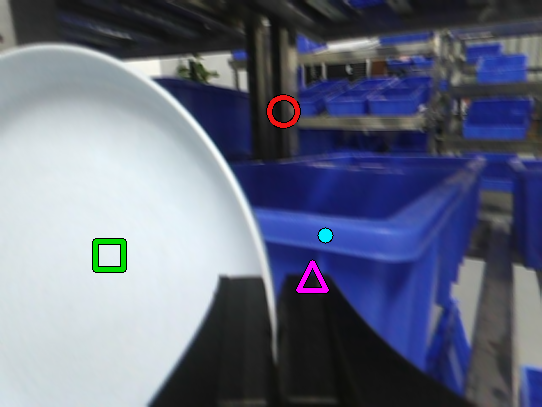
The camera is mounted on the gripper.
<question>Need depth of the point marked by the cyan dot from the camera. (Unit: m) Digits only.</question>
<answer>0.230</answer>
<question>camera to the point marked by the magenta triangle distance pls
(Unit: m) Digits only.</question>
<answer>0.115</answer>
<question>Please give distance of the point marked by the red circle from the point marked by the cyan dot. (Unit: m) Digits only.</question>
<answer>0.823</answer>
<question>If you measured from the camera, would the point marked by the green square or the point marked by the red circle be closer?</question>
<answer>point marked by the green square</answer>
